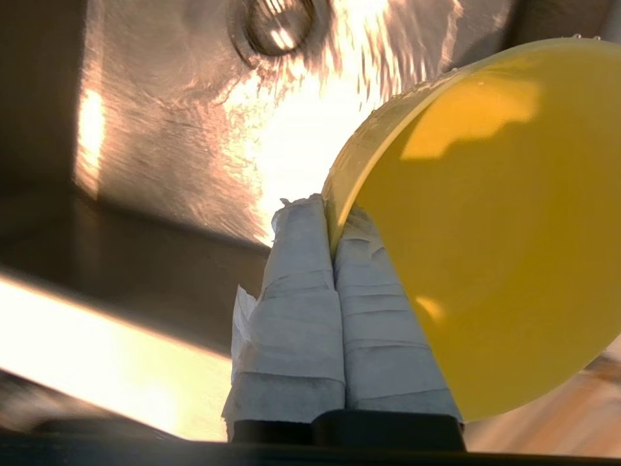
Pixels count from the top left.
distance from camera to the spot at (602, 259): 6.9 inches
measured depth of the spot at (113, 321): 14.2 inches
the spot at (149, 230) compared to the spot at (605, 199), nearer: The spot at (605, 199)
